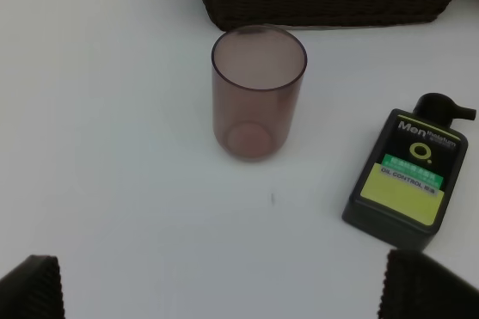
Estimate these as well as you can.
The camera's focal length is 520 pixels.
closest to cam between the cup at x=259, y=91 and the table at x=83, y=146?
The cup
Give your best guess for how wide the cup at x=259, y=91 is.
6.4 cm
